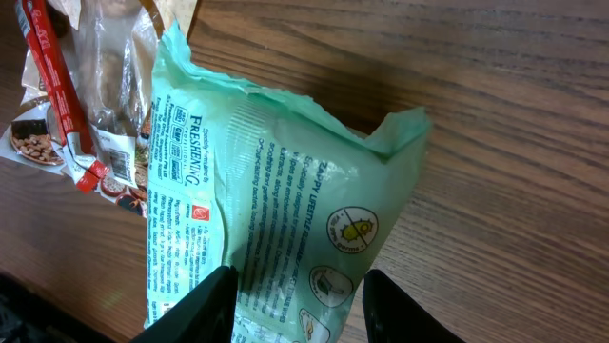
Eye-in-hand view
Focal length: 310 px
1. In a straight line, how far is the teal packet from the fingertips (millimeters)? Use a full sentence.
The gap from the gripper tips to the teal packet is around 34 mm.
